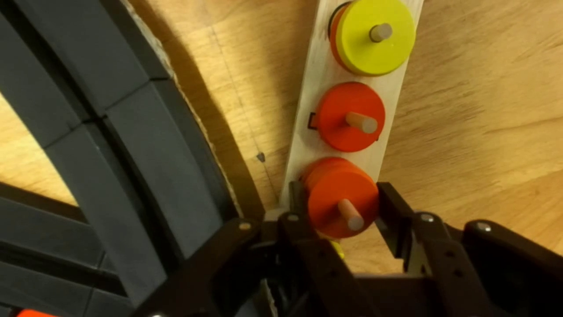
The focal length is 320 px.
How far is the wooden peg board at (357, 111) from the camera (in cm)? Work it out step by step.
True size ≈ 5.2 cm
Endpoints: (298, 101), (392, 118)
Size in pixels = √((392 − 298)² + (118 − 101)²) = 96 px
Distance = focal length × true size ÷ size in pixels = 320 × 5.2 ÷ 96 = 17.3 cm
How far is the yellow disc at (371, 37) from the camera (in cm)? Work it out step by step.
True size ≈ 3.6 cm
Endpoints: (336, 37), (414, 37)
Size in pixels = 414 − 336 = 78 px
Distance = focal length × true size ÷ size in pixels = 320 × 3.6 ÷ 78 = 14.8 cm
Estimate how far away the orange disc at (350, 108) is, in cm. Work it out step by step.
True size ≈ 3.5 cm
Endpoints: (350, 82), (350, 151)
Size in pixels = 151 − 82 = 69 px
Distance = focal length × true size ÷ size in pixels = 320 × 3.5 ÷ 69 = 16.2 cm
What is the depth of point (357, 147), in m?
0.168
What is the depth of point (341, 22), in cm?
14.6
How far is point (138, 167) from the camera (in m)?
0.143
